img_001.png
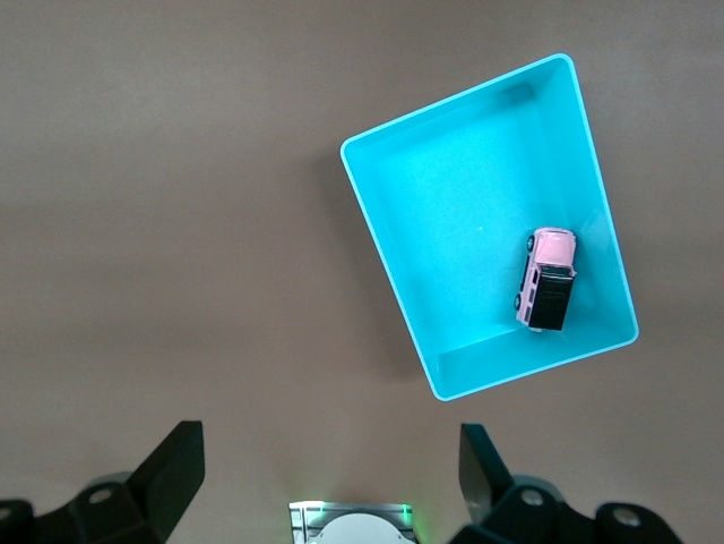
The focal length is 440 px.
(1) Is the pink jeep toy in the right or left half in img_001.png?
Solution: right
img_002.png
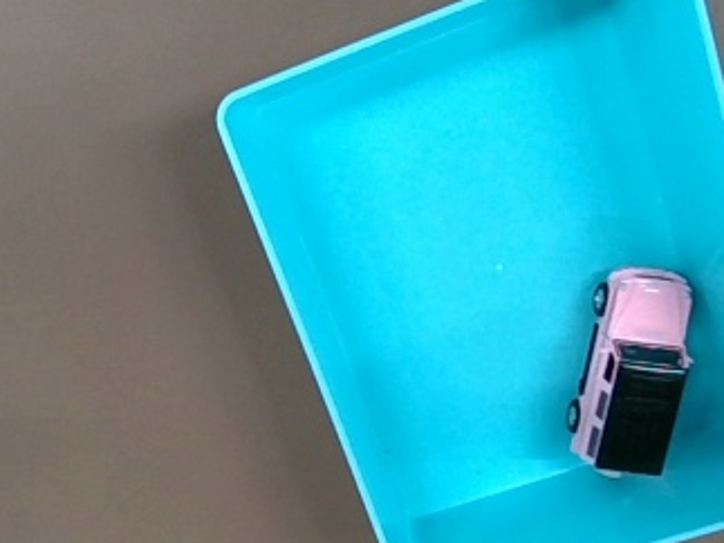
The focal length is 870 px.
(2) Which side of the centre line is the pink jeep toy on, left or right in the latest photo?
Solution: right
